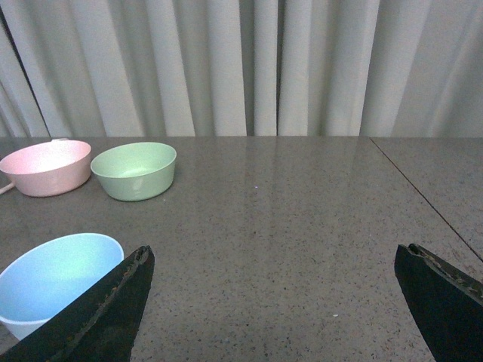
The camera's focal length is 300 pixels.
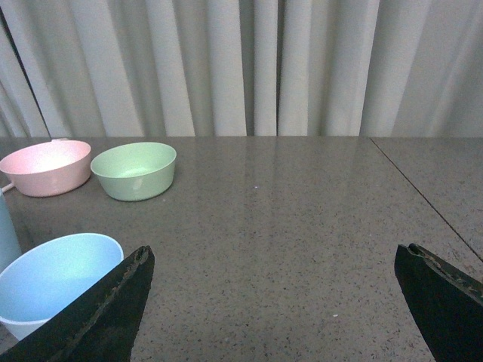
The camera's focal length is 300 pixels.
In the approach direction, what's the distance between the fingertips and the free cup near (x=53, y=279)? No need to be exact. 84 mm
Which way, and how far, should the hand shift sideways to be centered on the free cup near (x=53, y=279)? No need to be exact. left: 152 mm
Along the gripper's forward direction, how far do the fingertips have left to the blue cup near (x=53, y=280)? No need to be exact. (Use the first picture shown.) 84 mm
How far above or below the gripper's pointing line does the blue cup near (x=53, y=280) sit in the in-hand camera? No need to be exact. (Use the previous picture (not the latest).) down: 108 mm
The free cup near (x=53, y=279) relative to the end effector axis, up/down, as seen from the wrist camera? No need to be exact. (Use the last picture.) down: 107 mm
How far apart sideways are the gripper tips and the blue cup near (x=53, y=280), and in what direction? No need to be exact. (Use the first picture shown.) left: 153 mm
